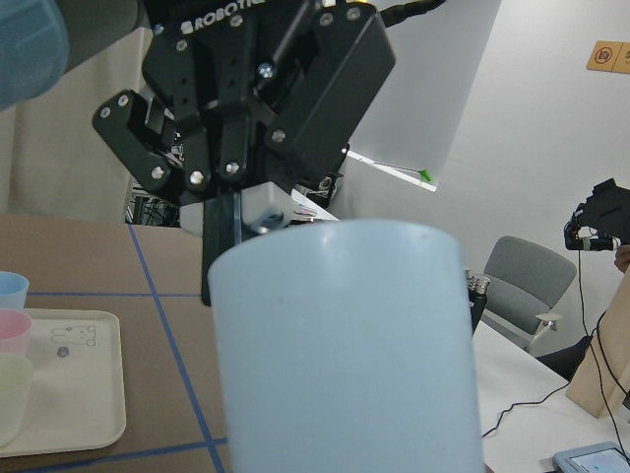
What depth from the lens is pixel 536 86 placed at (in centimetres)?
271.9

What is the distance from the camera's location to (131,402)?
626 mm

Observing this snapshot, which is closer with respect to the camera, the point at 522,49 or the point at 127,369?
the point at 127,369

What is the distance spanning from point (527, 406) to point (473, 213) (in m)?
2.086

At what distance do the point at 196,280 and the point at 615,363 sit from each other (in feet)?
3.390

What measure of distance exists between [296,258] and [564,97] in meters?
2.927

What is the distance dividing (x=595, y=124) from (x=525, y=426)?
6.550ft

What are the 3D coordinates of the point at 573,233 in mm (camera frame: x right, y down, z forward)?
(730, -6, 1291)

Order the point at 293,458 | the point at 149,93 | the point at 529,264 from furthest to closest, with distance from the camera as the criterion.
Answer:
the point at 529,264
the point at 149,93
the point at 293,458

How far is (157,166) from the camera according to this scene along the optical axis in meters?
0.210

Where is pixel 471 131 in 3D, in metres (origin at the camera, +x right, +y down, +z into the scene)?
(1.062, -0.709, 3.120)

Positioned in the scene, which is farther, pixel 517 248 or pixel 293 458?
pixel 517 248

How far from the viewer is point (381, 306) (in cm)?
12.4

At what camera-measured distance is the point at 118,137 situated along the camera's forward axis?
0.217m

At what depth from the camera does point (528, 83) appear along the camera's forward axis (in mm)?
2773

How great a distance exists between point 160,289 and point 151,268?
0.322 feet

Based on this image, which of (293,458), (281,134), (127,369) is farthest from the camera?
(127,369)

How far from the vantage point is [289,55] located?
19.0 centimetres

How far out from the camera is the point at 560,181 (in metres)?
2.547

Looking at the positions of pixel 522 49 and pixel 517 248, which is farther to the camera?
pixel 522 49

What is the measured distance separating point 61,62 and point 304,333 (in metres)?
0.217

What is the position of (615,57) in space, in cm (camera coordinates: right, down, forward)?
(154.3, -91.3, 233.1)

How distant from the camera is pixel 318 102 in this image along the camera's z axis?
0.584ft
